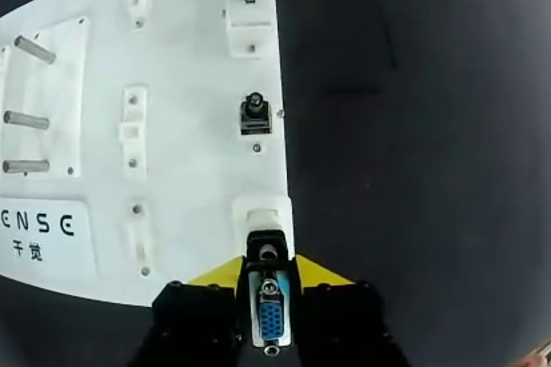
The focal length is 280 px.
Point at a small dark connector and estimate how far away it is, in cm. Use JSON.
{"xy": [256, 103], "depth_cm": 14.0}
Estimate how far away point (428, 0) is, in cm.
19.1
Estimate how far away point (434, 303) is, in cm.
18.9
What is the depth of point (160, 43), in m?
0.164
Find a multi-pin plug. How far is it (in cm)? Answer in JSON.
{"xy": [270, 316], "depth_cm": 10.2}
